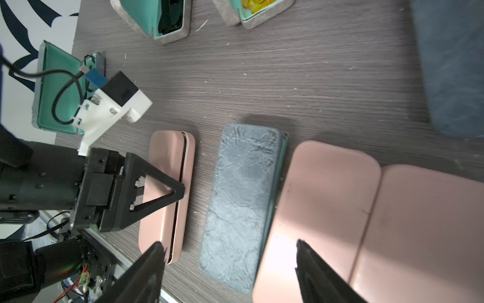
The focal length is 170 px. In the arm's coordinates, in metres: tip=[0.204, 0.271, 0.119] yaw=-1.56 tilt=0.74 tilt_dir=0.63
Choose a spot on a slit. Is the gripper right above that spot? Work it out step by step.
Slit: pixel (185, 157)
Going straight down, the gripper lands at: (273, 218)
Gap right in the image ≈ -0.118 m
Gap up in the image ≈ 0.059 m
Image right, in the arm's axes = (cos(yaw), sin(yaw)) = (cos(-1.56), sin(-1.56)) = (0.011, -1.000)
Image up, in the arm's axes = (-sin(yaw), cos(yaw)) = (1.000, 0.011)
Move = gap right × image right + gap up × image up = -0.118 × (0.011, -1.000) + 0.059 × (1.000, 0.011) = (0.058, 0.119) m
Target = tip + move = (0.204, 0.271) + (0.058, 0.119) = (0.262, 0.390) m
Distance to move = √(0.058² + 0.119²) = 0.132 m
Lined up (within 0.02 m)? 0.132 ≥ 0.02, so no
